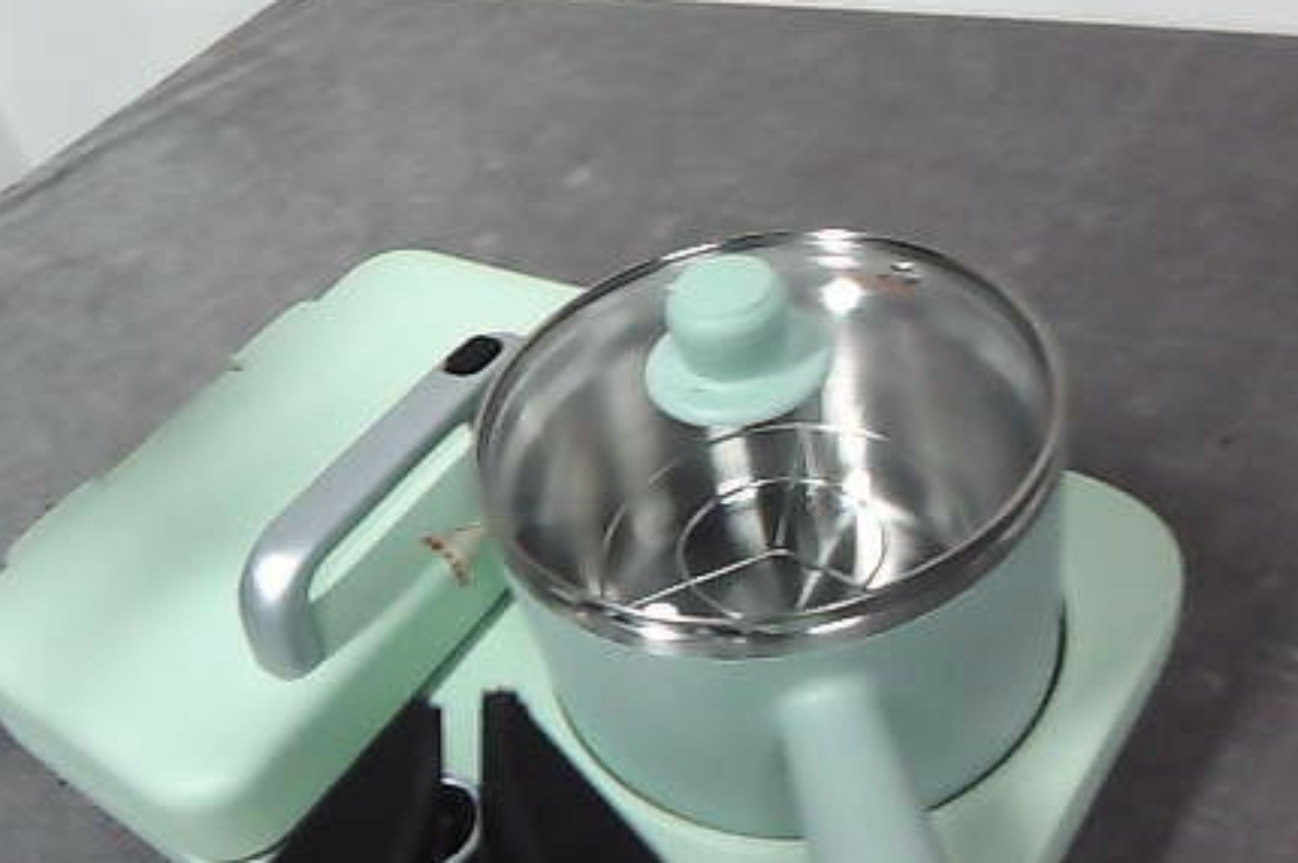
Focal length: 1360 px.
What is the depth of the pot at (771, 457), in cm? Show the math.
Actual size ≈ 17.4 cm
Edge pixels: (631, 787), (959, 263)
Size in pixels = √((959 − 631)² + (787 − 263)²) = 618 px
Distance from the camera = focal length × actual size ÷ size in pixels = 1360 × 17.4 ÷ 618 = 38.3 cm
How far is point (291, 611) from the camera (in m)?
0.413
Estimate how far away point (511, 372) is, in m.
0.408
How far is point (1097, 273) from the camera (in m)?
0.584
